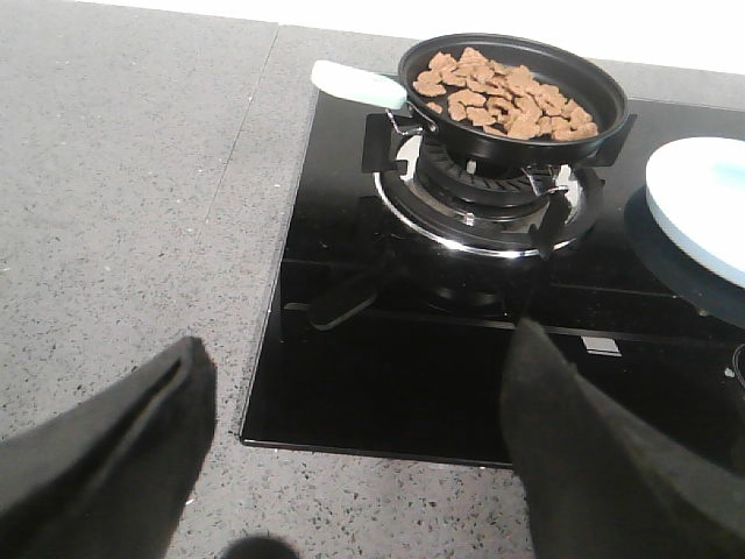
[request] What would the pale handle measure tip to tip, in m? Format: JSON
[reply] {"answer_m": 0.062}
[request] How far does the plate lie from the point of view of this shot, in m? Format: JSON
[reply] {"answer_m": 0.488}
